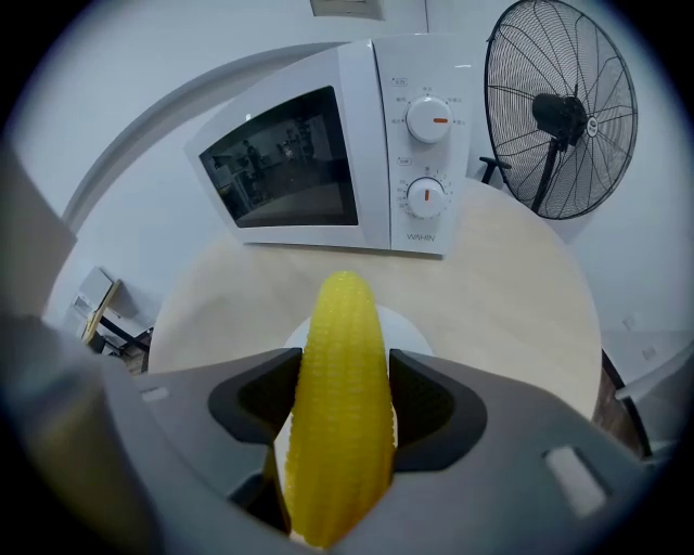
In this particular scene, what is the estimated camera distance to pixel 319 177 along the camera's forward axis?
0.19 meters

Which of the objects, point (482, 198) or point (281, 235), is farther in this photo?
point (482, 198)

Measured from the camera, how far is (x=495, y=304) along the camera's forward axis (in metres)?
0.16

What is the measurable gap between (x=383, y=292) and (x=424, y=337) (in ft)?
0.24

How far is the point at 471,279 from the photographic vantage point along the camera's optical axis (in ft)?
0.64

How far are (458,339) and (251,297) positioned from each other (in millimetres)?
289

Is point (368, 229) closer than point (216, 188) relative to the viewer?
Yes

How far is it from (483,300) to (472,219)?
0.662 feet

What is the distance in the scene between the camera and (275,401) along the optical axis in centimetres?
6.0

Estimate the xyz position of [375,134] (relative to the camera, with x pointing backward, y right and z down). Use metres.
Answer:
(-0.124, 0.025, -0.127)

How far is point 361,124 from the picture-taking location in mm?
120

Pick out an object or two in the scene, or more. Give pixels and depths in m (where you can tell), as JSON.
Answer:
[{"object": "corn cob", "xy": [338, 412], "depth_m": 0.057}, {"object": "standing fan", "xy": [563, 110]}, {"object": "white plate", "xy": [410, 326], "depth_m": 0.157}, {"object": "microwave", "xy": [348, 151], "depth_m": 0.151}]

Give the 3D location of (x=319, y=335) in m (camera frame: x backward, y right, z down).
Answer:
(-0.083, -0.016, 0.033)

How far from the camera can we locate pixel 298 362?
0.08 meters

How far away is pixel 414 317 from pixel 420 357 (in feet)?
0.36

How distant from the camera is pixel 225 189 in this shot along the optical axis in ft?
0.78

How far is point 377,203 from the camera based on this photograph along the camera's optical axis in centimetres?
18.2

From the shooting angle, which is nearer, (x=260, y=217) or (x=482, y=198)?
(x=260, y=217)
